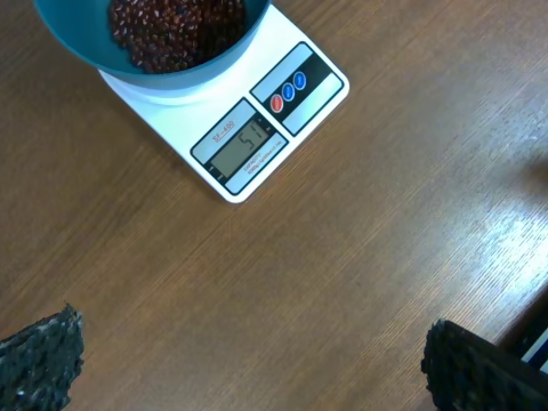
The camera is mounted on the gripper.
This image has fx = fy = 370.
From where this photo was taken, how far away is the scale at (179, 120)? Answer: 0.312 m from the camera.
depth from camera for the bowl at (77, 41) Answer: 0.256 m or so.
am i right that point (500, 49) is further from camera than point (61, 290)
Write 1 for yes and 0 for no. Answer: 1
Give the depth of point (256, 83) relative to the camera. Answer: The camera is 0.321 m from point (256, 83).
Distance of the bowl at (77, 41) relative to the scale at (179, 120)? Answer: They're about 0.093 m apart.
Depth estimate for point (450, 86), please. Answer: 0.355 m or so.
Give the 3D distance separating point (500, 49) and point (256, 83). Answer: Roughly 0.241 m in a straight line.
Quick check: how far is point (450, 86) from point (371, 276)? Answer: Just about 0.195 m.
